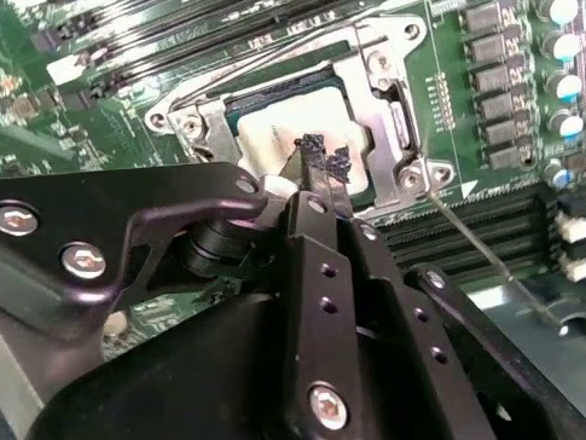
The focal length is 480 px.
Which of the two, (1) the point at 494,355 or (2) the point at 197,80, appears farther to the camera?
(2) the point at 197,80

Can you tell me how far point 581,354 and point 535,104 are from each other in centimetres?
9.4

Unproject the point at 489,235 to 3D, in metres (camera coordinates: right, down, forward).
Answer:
(0.080, 0.006, 0.198)

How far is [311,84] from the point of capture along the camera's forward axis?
16.4 centimetres

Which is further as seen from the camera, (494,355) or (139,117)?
(139,117)

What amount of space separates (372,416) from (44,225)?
0.058 m

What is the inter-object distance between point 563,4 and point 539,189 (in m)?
0.068

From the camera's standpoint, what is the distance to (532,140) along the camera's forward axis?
178 mm

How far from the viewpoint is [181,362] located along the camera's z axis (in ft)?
0.221

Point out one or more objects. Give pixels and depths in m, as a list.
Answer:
- cpu cover (384, 100): 0.161 m
- thin metal locking lever (483, 248): 0.201 m

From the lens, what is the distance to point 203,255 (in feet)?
0.356

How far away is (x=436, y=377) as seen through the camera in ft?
0.258

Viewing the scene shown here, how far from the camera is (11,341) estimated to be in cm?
6.6

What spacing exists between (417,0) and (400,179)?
62 millimetres

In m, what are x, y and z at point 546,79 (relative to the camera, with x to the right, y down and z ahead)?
(0.087, -0.049, 0.166)

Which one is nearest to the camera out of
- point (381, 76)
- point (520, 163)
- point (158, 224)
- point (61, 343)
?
point (61, 343)

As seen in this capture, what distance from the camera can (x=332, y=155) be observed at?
0.532ft

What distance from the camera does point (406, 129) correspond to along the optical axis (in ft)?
0.555
